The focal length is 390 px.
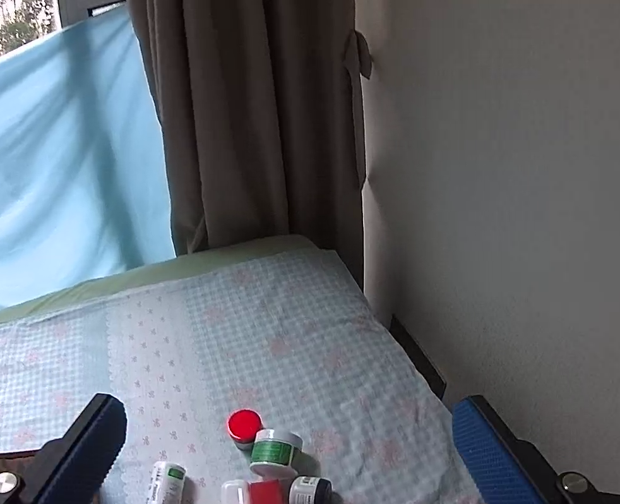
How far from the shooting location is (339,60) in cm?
76.7

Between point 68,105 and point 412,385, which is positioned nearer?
point 412,385

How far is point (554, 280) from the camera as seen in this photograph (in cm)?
48.4

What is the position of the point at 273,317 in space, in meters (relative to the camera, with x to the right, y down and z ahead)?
(-0.072, 0.128, 0.752)

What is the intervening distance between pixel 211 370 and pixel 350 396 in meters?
0.25

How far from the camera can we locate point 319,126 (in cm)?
90.5

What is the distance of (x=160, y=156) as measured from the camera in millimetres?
991

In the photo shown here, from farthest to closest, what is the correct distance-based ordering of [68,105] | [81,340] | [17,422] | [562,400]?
[68,105] > [81,340] > [17,422] > [562,400]

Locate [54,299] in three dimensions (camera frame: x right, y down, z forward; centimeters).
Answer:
(-63.4, 10.4, 80.8)

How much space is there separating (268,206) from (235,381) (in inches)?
19.15

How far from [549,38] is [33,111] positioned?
1089mm

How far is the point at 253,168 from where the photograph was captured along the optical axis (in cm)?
90.2

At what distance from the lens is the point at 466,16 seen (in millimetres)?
503

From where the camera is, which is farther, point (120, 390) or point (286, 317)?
point (286, 317)

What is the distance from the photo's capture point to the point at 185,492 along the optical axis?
1.534 feet

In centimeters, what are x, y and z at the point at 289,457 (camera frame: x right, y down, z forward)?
(-2.5, 27.3, 46.5)

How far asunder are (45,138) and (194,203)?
463 millimetres

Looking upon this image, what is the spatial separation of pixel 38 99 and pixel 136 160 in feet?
1.09

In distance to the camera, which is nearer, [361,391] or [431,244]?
[361,391]

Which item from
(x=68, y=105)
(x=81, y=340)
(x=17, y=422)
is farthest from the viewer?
(x=68, y=105)

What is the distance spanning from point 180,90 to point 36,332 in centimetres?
62.8

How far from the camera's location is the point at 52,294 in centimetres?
82.9

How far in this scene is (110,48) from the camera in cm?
77.9
